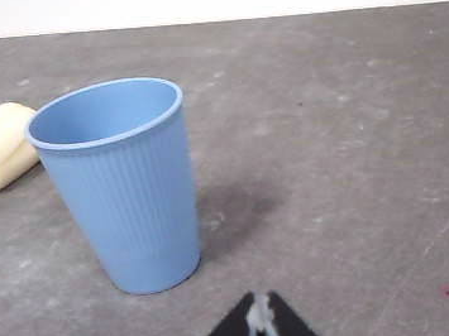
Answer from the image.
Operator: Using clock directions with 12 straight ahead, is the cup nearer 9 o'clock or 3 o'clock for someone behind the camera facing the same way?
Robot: 9 o'clock
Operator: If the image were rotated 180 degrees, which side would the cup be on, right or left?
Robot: right
